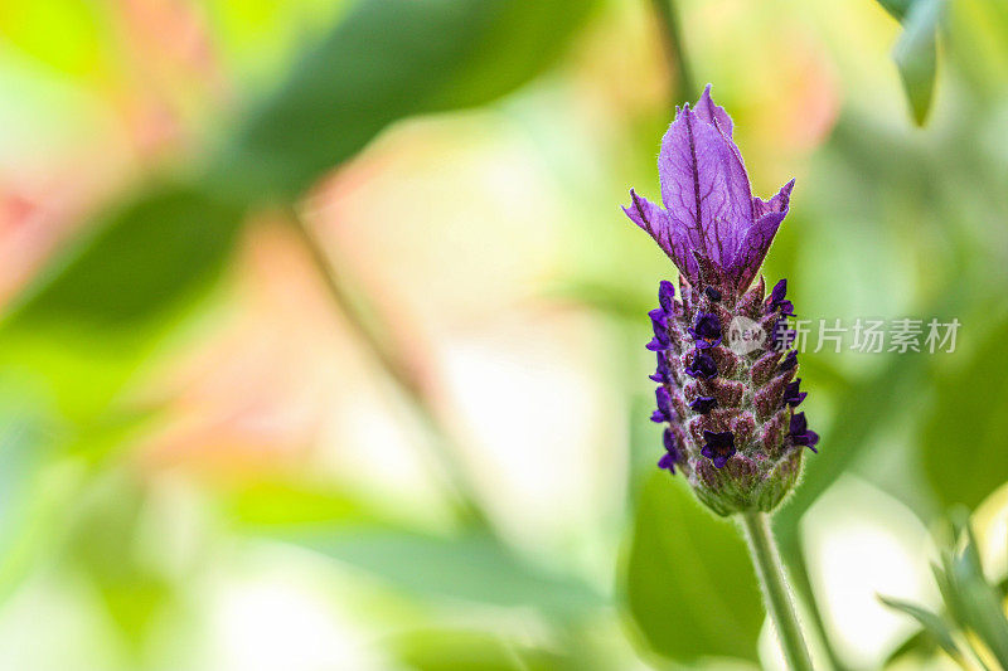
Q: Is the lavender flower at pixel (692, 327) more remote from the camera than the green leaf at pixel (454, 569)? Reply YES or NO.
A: NO
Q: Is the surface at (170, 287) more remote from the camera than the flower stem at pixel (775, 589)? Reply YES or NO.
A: YES
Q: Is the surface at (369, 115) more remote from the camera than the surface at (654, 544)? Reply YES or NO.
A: YES
